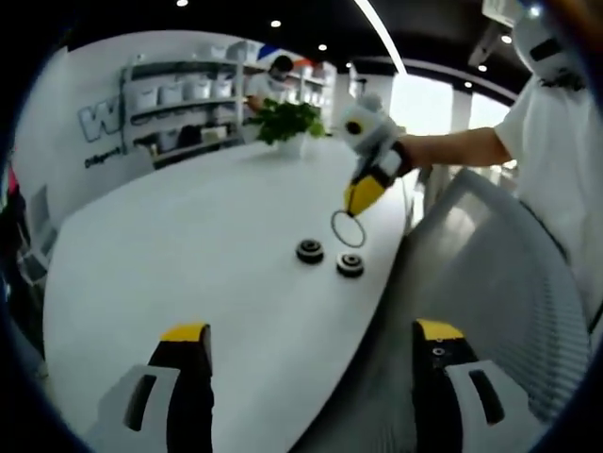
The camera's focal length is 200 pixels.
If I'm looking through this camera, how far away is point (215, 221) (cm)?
Maybe 40 centimetres.

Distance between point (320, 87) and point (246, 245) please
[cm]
approx 449 centimetres

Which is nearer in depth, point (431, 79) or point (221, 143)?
Point (221, 143) is the nearer one.

